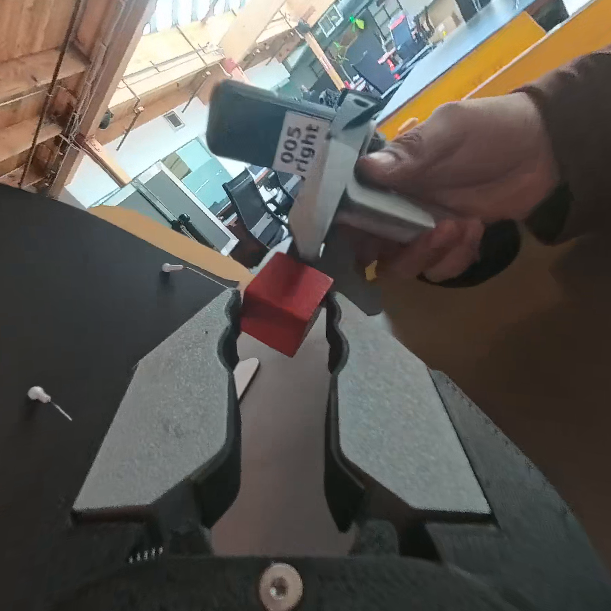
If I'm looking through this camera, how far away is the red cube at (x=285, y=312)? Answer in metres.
That's 0.128 metres.
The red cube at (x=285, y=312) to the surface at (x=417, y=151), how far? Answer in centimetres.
About 11.9 centimetres, straight-line.
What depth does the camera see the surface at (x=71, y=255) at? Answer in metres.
Around 0.392 metres.
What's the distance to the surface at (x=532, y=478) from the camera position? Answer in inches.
I'd estimate 2.7 inches.
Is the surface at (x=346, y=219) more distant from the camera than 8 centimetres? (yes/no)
Yes.
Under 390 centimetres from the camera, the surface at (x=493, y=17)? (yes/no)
Yes.
